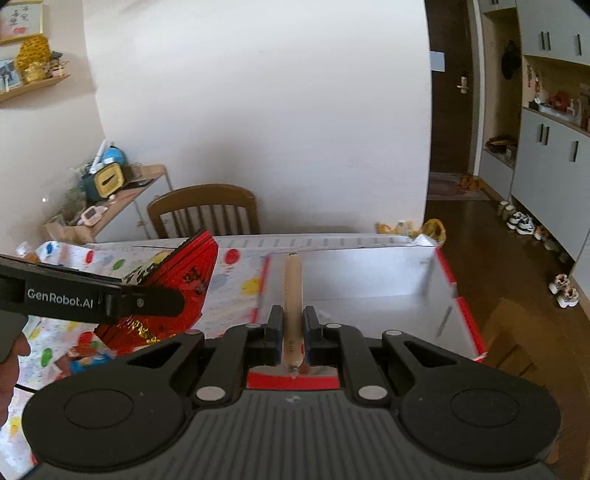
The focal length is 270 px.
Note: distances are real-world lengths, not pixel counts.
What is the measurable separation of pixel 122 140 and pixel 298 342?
59.45 inches

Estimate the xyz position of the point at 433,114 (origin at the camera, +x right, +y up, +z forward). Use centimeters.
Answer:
(141.4, 132.4, 227.6)

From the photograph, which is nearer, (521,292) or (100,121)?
(100,121)

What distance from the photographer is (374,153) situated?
1133 millimetres

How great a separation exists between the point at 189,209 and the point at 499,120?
290.2cm

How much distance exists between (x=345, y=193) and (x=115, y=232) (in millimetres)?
1014

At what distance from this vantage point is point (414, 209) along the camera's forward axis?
126.8 centimetres

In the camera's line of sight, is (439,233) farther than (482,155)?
No

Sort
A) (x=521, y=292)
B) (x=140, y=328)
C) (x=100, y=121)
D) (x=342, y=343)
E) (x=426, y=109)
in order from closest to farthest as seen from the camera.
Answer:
(x=342, y=343)
(x=140, y=328)
(x=426, y=109)
(x=100, y=121)
(x=521, y=292)

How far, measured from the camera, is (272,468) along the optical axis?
0.115ft

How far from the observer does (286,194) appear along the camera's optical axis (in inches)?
51.15

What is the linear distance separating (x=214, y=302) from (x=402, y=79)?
107.9cm

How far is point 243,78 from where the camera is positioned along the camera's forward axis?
99.1 cm

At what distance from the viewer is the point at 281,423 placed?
0.047 metres

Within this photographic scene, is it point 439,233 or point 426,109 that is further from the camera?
point 439,233

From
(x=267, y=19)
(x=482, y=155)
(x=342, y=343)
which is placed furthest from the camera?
(x=482, y=155)

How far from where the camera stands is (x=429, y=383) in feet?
0.182

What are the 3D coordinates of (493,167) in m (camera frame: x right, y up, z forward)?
(1.948, 0.770, 2.074)

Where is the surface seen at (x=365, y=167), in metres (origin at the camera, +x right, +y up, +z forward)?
(0.328, 0.356, 1.180)

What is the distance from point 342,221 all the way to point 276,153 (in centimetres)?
46.5

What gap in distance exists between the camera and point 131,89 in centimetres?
101.8

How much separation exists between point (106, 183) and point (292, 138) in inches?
34.07

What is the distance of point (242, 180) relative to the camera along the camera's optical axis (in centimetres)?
127.3
